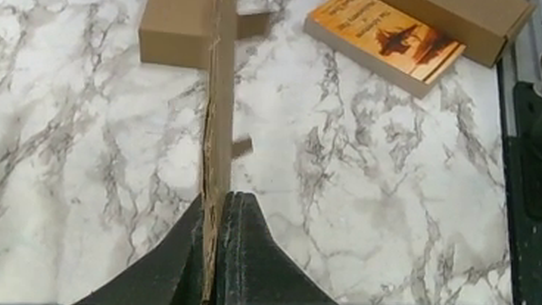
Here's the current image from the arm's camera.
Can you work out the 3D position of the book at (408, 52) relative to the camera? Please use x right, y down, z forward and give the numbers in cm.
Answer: 19.1, -10.0, 70.0
